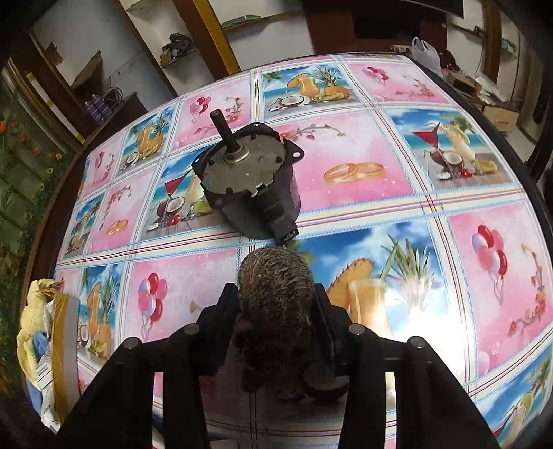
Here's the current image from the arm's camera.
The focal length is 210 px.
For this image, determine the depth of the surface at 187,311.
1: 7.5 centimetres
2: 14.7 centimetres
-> 2: 14.7 centimetres
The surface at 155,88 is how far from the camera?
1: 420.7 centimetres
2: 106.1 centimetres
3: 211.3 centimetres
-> 2: 106.1 centimetres
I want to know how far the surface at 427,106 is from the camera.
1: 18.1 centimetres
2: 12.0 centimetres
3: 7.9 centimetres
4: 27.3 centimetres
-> 1: 18.1 centimetres
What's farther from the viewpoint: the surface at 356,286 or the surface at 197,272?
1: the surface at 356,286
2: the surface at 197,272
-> 2: the surface at 197,272
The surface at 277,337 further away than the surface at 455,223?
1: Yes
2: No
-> 2: No
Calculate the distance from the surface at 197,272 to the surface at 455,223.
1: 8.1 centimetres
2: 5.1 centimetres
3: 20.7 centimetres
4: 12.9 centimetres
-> 3: 20.7 centimetres
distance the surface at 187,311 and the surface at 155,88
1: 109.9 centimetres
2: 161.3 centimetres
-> 2: 161.3 centimetres
